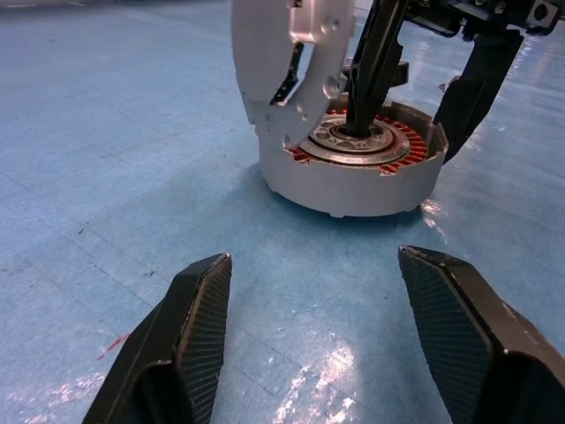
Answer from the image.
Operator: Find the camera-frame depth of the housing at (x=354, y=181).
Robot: 13.8 cm
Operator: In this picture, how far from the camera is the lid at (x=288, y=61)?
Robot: 11.1 cm
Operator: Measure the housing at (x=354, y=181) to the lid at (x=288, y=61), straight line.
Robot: 5.2 cm
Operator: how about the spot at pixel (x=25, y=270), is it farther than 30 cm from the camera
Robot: nope
